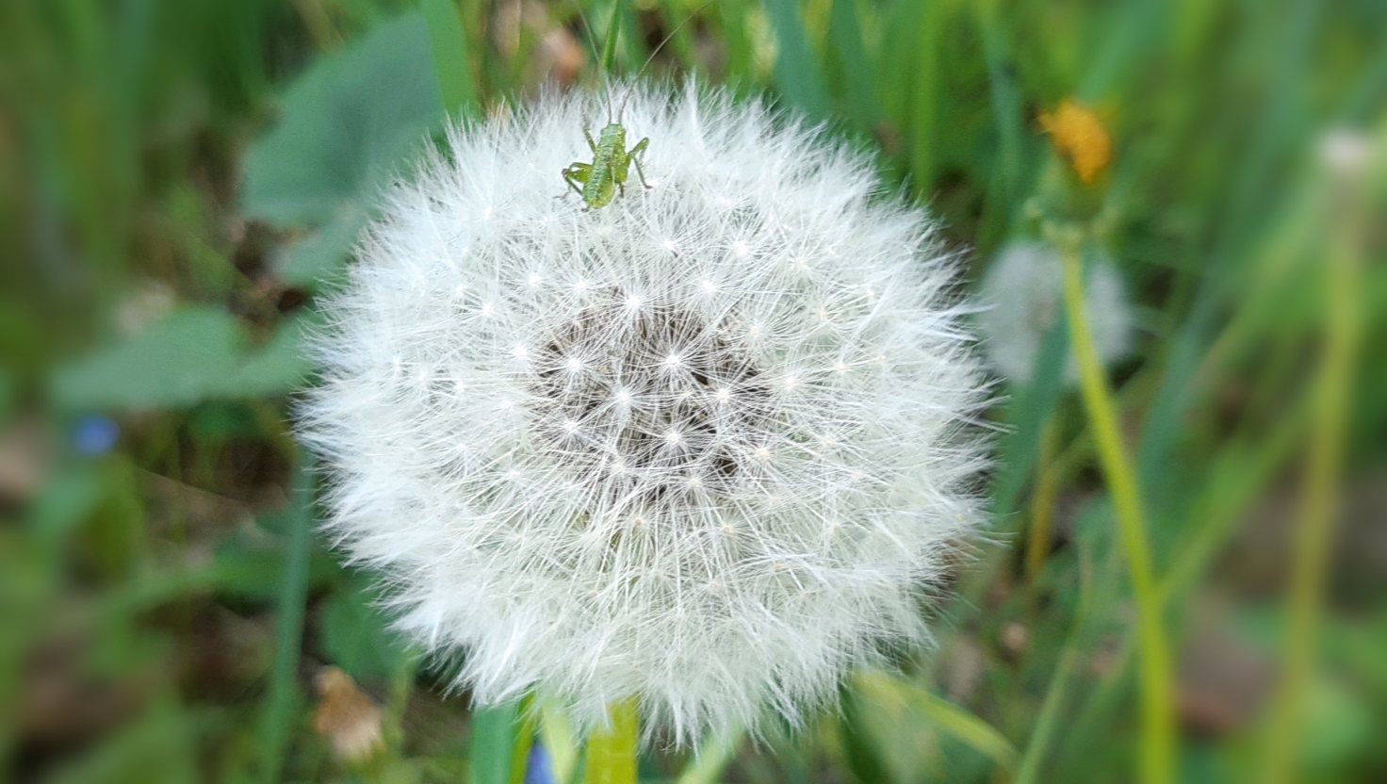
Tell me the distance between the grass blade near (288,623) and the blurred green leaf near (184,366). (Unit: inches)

Around 1.9 in.

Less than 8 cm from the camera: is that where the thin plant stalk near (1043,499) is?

Nope.

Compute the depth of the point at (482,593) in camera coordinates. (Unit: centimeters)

Around 14.6 cm.

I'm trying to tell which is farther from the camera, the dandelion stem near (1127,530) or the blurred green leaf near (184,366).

The blurred green leaf.

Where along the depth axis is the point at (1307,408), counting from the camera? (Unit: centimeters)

Around 15.4 cm.

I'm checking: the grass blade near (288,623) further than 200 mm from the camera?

Nope.

